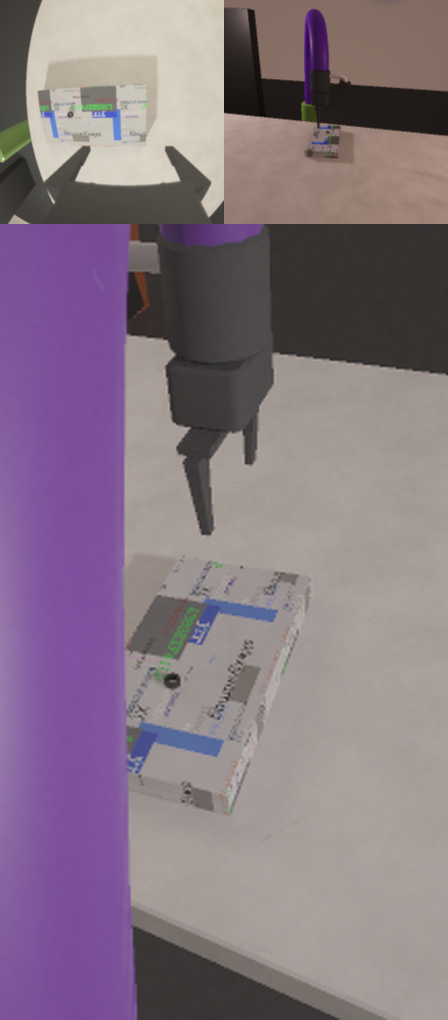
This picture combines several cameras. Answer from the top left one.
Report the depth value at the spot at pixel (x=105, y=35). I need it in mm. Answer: Roughly 186 mm.
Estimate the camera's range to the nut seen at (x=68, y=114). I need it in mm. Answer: It's about 202 mm away.
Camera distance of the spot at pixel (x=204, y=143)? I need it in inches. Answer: It's 8.4 in away.
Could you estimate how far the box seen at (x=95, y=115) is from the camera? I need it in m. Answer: I'd estimate 0.200 m.
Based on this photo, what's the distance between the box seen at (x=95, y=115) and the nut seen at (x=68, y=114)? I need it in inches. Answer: I get 1.8 in.
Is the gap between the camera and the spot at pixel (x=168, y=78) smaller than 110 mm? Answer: no
